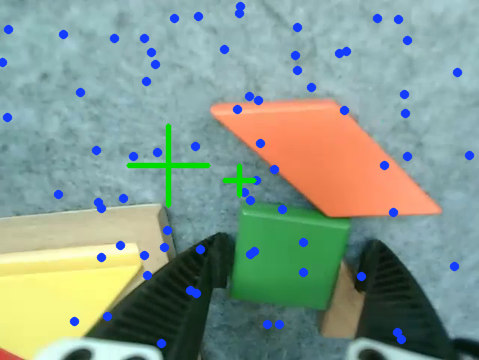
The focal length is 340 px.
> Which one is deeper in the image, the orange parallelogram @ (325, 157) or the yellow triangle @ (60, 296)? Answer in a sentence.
The yellow triangle is further away.
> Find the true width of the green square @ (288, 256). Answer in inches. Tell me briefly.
Best guess: 1.4 inches.
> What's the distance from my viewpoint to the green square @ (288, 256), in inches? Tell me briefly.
Estimated at 4.3 inches.
